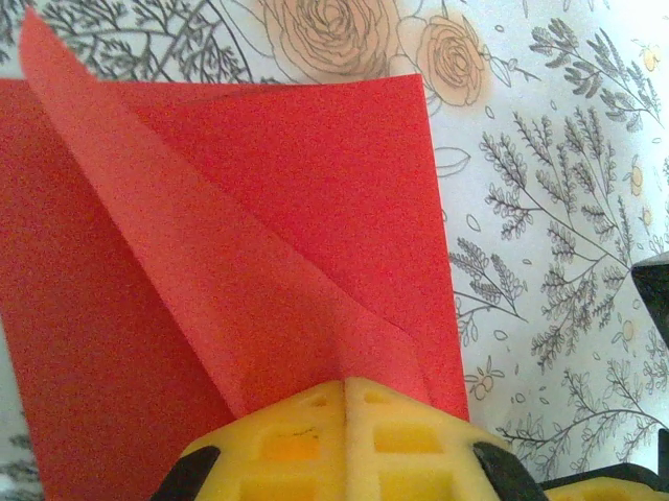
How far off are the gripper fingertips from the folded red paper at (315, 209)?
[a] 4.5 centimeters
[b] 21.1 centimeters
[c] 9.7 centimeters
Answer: [a] 4.5 centimeters
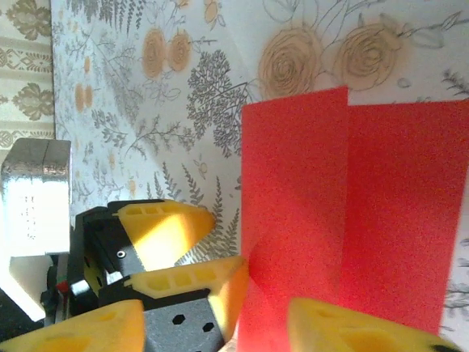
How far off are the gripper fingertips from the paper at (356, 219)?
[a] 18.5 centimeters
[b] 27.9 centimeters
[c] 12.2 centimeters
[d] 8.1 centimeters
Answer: [d] 8.1 centimeters
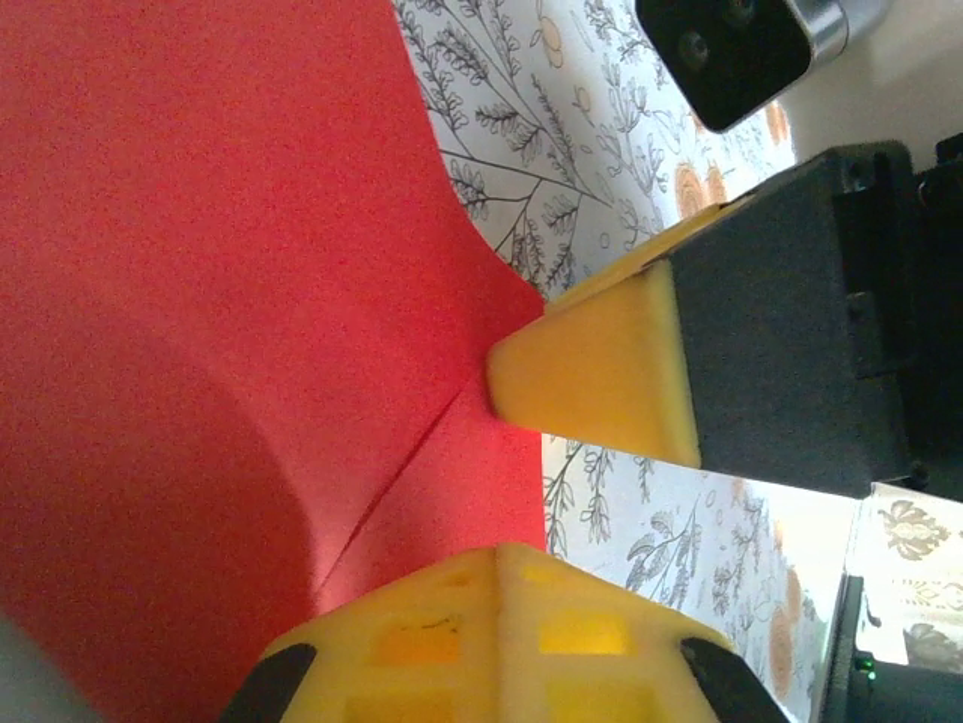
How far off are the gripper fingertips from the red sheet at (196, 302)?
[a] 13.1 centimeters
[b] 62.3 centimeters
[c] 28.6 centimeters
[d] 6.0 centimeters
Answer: [d] 6.0 centimeters
